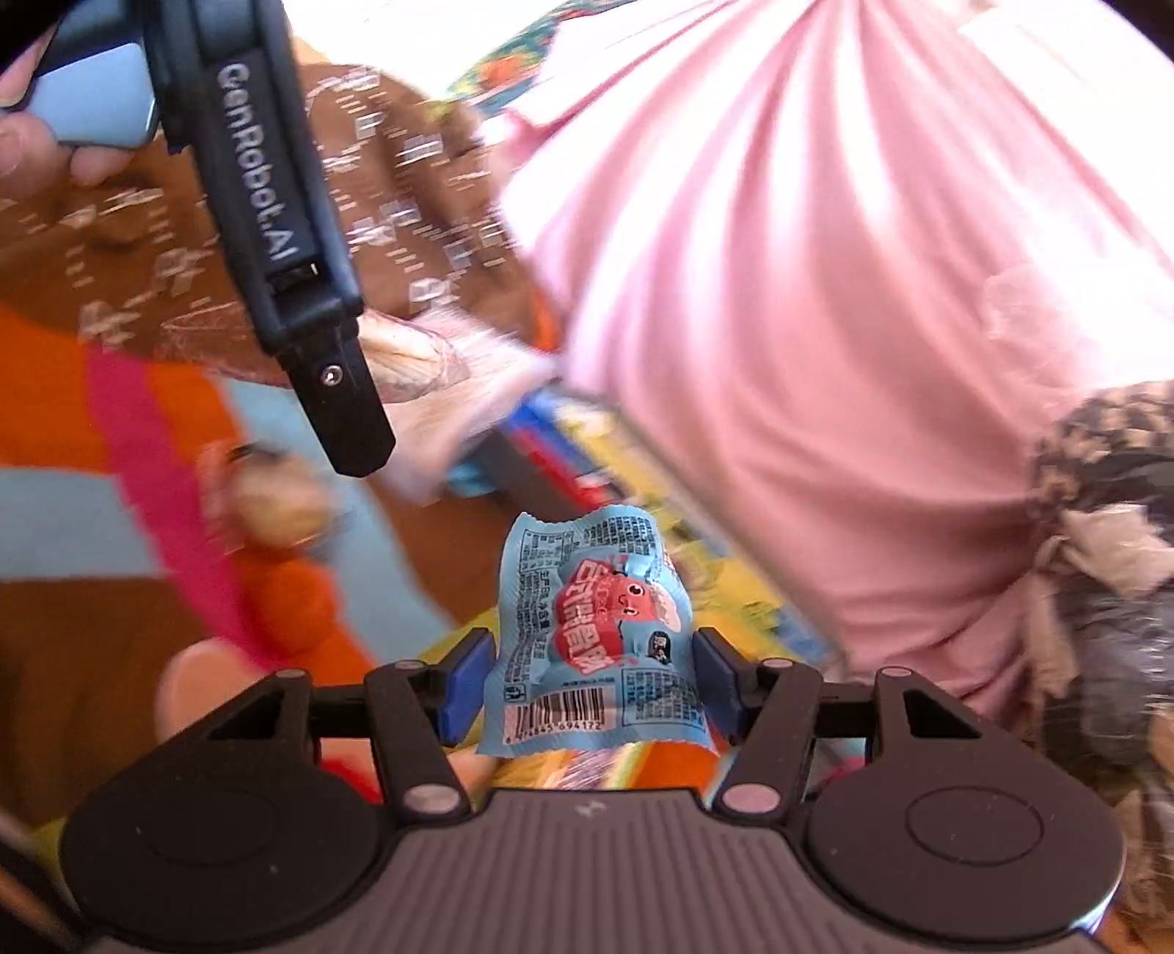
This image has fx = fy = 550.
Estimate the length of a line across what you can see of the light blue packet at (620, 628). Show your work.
Physical size: about 5.0 cm
Endpoints: (500, 632), (691, 626)
Apparent size = sqrt((691 - 500)^2 + (632 - 626)^2) = 191 px
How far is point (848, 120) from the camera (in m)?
0.511
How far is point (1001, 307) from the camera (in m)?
0.435
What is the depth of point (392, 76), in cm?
38.9
